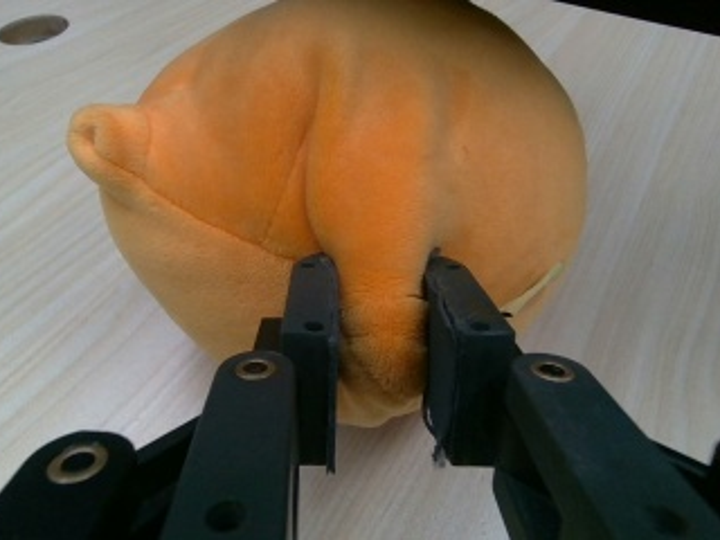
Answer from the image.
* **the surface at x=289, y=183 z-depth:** 10 centimeters
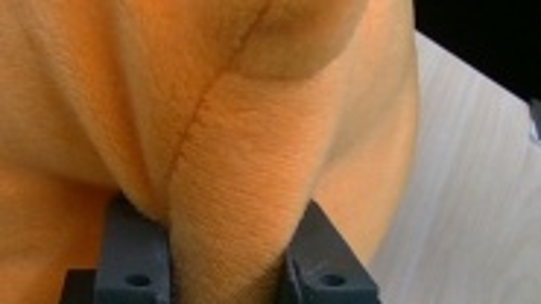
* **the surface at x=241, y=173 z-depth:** 8 centimeters
